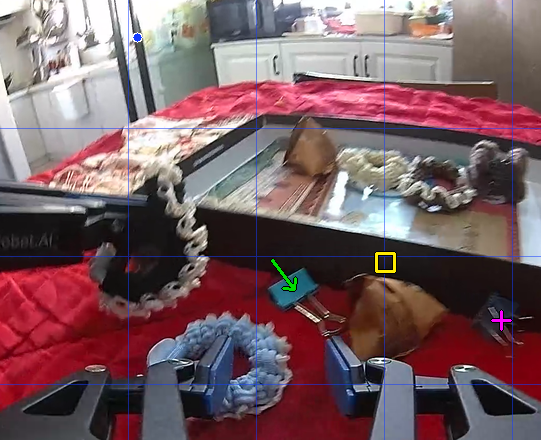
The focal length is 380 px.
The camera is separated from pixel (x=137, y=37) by 173.1 cm.
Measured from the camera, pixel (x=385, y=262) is 19.4 cm away.
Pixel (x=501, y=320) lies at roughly 16.3 cm from the camera.
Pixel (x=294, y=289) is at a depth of 21.7 cm.
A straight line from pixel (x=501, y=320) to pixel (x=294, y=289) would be 11.6 cm long.
